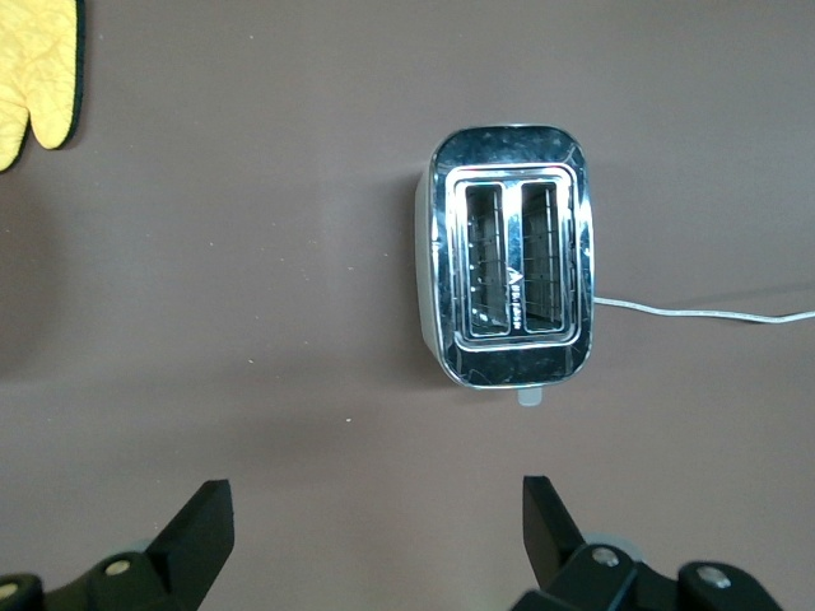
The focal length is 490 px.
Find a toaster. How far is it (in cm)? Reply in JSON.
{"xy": [504, 257], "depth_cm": 45.7}
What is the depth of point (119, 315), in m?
0.607
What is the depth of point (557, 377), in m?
0.468
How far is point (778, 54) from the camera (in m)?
0.641
